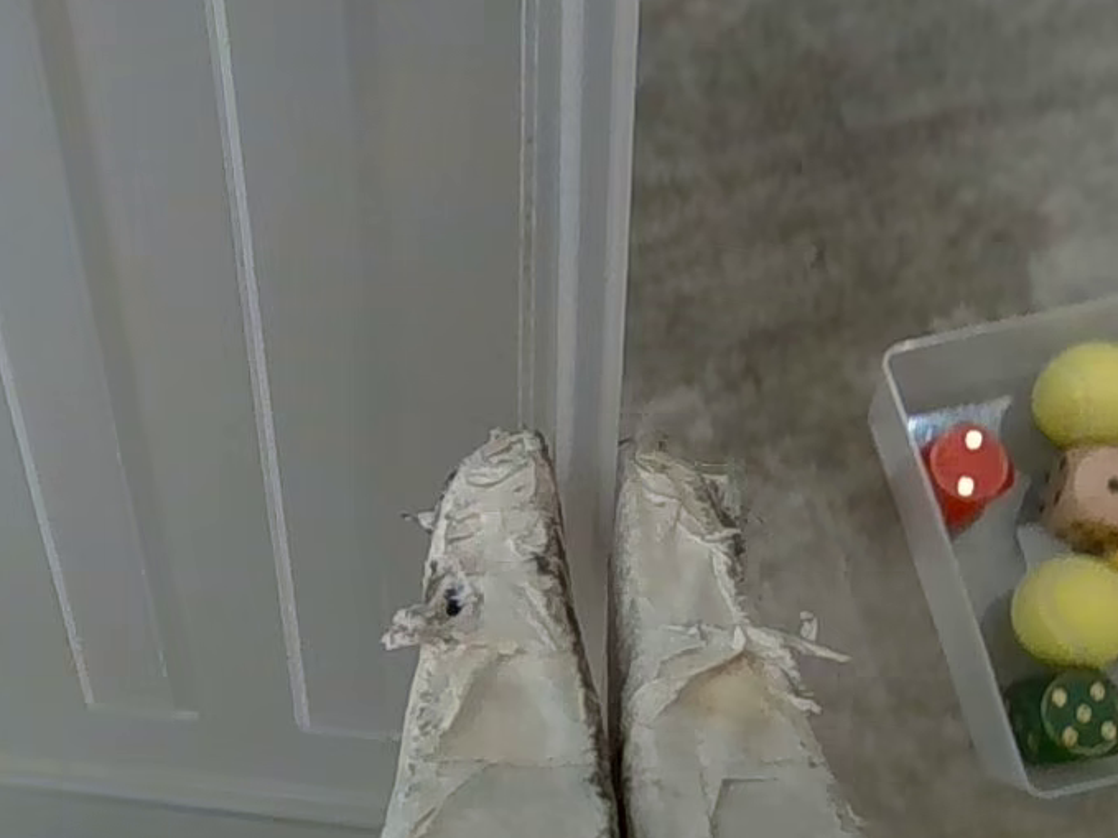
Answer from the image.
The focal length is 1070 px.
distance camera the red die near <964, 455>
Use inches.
It's about 24.5 in away.
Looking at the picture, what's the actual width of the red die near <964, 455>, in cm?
Around 5.0 cm, I'd say.
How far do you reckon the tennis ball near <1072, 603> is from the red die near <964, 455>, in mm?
Roughly 102 mm.
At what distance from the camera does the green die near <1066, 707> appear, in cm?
58.8 cm from the camera.
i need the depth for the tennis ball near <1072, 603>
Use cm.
Depth: 59.8 cm.
